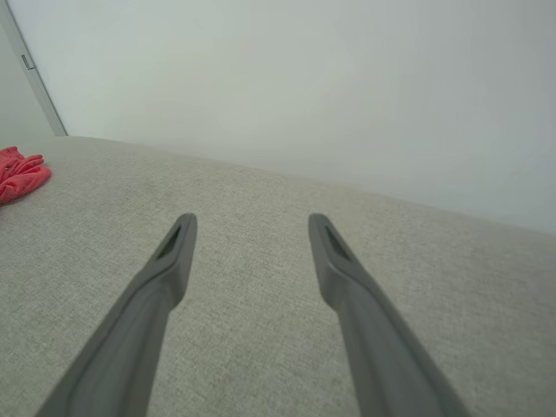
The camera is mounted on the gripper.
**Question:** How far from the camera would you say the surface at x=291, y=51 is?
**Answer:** 40.8 centimetres

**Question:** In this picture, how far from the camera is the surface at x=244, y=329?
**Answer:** 16.8 centimetres

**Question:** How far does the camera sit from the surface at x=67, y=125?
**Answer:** 75.4 centimetres

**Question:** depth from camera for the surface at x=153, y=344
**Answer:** 6.5 centimetres

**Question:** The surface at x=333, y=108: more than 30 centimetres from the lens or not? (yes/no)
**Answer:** Yes

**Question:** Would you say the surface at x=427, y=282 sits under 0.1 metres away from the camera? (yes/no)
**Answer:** No

